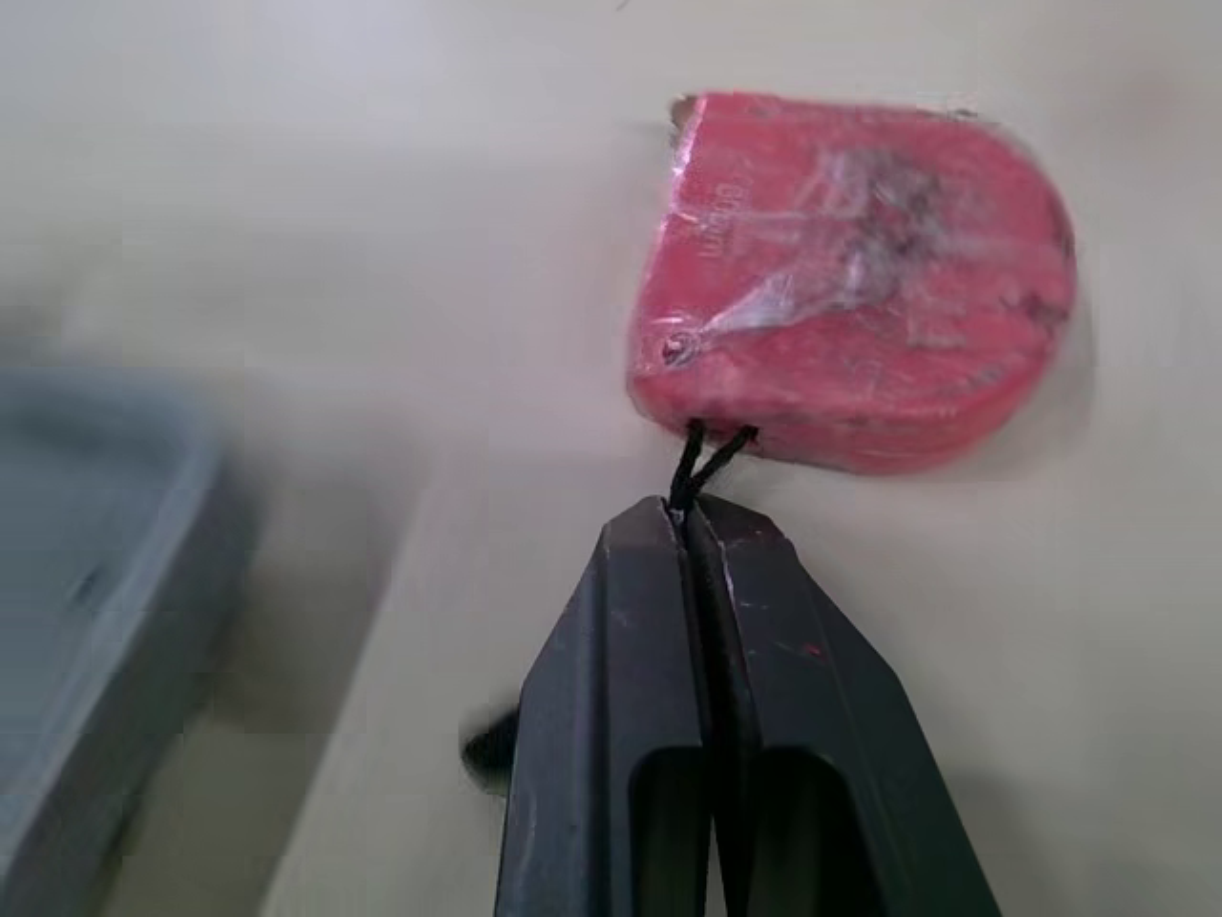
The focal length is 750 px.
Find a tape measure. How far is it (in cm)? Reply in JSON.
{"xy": [850, 287], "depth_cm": 9.4}
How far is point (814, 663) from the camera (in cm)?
6.5
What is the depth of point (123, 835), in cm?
8.2
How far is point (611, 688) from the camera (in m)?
0.06
